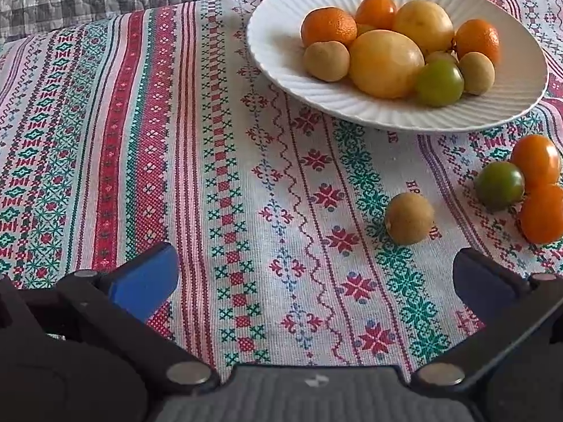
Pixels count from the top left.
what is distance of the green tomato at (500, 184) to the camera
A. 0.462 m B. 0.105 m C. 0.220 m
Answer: C
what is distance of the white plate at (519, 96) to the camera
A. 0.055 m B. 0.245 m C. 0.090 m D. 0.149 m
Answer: B
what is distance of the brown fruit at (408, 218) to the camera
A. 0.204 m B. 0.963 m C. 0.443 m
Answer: A
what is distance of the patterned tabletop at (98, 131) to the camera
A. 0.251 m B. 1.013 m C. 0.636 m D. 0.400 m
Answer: A
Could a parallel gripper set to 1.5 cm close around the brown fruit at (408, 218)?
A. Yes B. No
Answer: B
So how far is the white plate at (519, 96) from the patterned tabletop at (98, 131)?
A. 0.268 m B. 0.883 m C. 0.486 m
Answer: A
